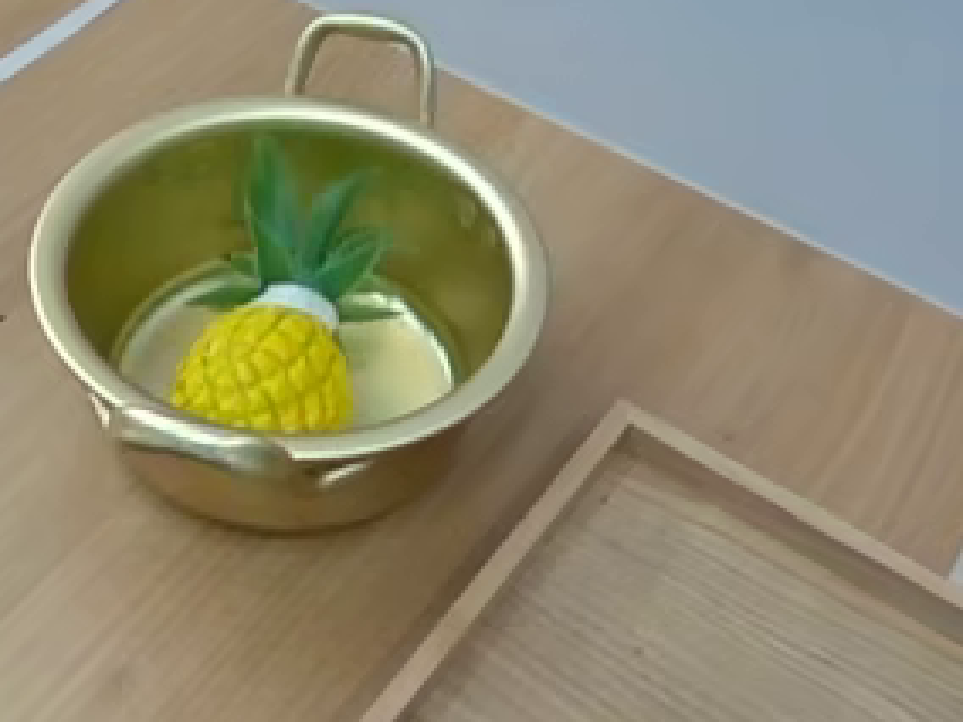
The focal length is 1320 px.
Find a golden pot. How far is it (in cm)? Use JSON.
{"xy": [140, 218], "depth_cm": 46.8}
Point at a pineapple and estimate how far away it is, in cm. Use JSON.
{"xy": [266, 364], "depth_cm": 41.6}
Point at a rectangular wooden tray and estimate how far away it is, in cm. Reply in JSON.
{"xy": [683, 632], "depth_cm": 42.1}
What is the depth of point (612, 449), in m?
0.450
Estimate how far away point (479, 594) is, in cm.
40.6
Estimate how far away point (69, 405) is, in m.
0.472
